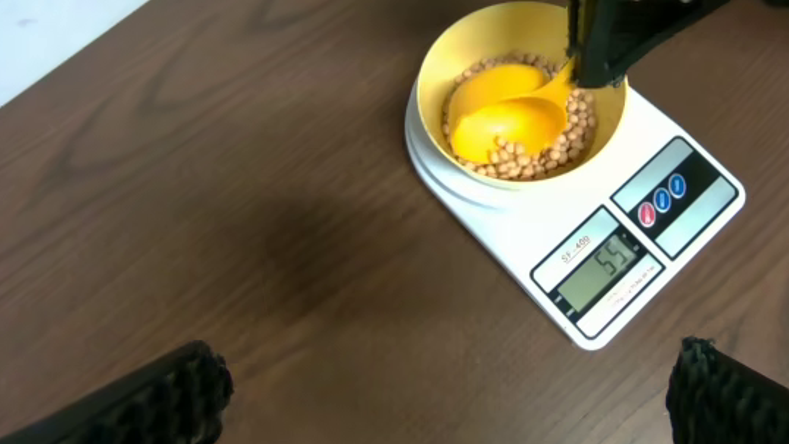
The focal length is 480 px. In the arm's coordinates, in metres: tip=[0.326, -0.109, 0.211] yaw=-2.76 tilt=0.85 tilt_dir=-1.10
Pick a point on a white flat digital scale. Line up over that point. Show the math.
White flat digital scale: at (647, 139)
Going straight down, the gripper lands at: (484, 391)
Offset right in the image ≈ 0.112 m
Offset up in the image ≈ 0.159 m
Image right, in the arm's axes = (cos(yaw), sin(yaw)) = (cos(-2.76), sin(-2.76)) = (-0.928, -0.372)
Image up, in the arm's axes = (-sin(yaw), cos(yaw)) = (0.372, -0.928)
Move = offset right * image right + offset up * image up = 0.112 * (-0.928, -0.372) + 0.159 * (0.372, -0.928) = (-0.045, -0.189) m
Goal = tip + move = (0.326, -0.109) + (-0.045, -0.189) = (0.281, -0.298) m
Length of the move = sqrt((-0.045)^2 + (-0.189)^2) = 0.194 m
Already lined up (within 0.02 m)? 0.194 >= 0.02, so no
